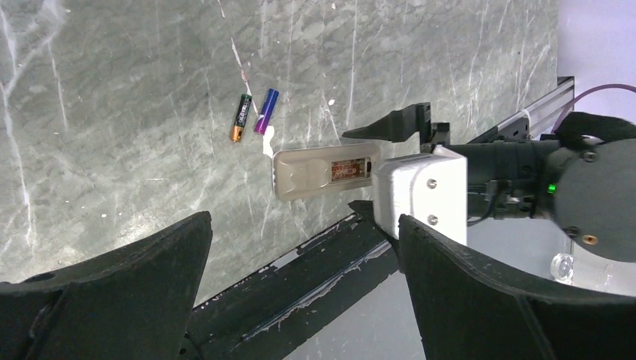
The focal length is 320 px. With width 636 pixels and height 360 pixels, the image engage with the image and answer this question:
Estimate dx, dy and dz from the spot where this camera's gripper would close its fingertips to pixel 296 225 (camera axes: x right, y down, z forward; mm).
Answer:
(-16, 30, 204)

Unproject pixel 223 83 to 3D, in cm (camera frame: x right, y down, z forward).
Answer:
(-8.2, -8.6, 28.3)

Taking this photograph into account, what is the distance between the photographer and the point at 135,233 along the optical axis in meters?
0.268

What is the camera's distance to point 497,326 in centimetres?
6.8

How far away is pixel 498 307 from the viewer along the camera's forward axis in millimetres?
67

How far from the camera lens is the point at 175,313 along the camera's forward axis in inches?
4.44

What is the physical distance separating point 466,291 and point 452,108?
1.397 ft

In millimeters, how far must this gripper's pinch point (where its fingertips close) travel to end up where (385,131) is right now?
137

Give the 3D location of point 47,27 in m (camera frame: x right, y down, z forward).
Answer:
(-0.181, -0.104, 0.215)

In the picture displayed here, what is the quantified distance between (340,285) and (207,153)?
0.743 ft

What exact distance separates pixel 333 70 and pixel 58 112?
240mm

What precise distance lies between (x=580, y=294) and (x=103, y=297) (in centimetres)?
10.2

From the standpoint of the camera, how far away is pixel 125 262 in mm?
88

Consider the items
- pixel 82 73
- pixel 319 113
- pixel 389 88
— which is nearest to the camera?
pixel 82 73

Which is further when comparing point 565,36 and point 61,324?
point 565,36

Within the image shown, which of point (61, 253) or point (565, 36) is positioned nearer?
point (61, 253)

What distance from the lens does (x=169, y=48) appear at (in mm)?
255

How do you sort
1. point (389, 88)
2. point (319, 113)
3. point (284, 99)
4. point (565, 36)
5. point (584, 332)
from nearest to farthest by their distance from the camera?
1. point (584, 332)
2. point (284, 99)
3. point (319, 113)
4. point (389, 88)
5. point (565, 36)

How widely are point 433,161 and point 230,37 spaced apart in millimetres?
209

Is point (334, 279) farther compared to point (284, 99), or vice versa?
point (334, 279)

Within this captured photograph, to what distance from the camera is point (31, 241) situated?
9.12 inches

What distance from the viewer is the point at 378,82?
0.376 meters

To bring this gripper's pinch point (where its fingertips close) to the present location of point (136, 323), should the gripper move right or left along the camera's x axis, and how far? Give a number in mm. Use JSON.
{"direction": "left", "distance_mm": 44}

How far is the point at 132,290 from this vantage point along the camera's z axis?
86 millimetres

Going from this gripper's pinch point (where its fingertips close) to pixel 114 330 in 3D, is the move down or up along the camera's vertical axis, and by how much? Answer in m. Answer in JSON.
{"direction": "down", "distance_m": 0.019}

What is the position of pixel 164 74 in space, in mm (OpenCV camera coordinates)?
(-122, -86, 257)

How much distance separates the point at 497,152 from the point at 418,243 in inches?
5.54
